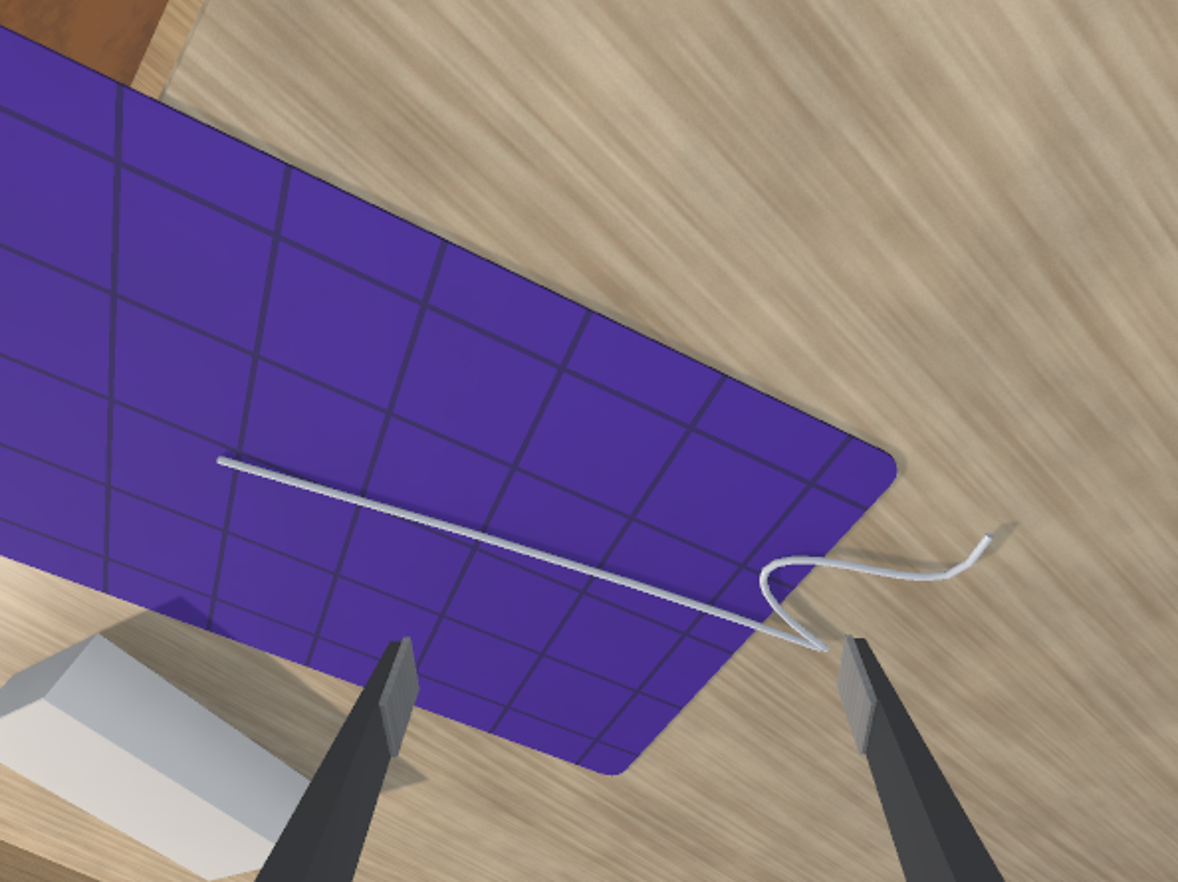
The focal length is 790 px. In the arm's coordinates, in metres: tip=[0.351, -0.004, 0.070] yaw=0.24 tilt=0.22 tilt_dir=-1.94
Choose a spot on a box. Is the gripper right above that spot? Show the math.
Box: at (145, 760)
Spot straight below the gripper: (681, 317)
Error right in the image ≈ -0.292 m
Error up in the image ≈ -0.276 m
Image right, in the arm's axes = (cos(yaw), sin(yaw)) = (cos(0.24), sin(0.24)) = (0.971, 0.238)
Image up, in the arm's axes = (-sin(yaw), cos(yaw)) = (-0.238, 0.971)
Move = error right × image right + error up × image up = -0.292 × (0.971, 0.238) + (-0.276) × (-0.238, 0.971) = (-0.218, -0.337) m
Goal = tip + move = (0.351, -0.004) + (-0.218, -0.337) = (0.133, -0.341) m
Length of the move = √((-0.218)² + (-0.337)²) = 0.401 m
Lined up (within 0.02 m)? 0.401 ≥ 0.02, so no
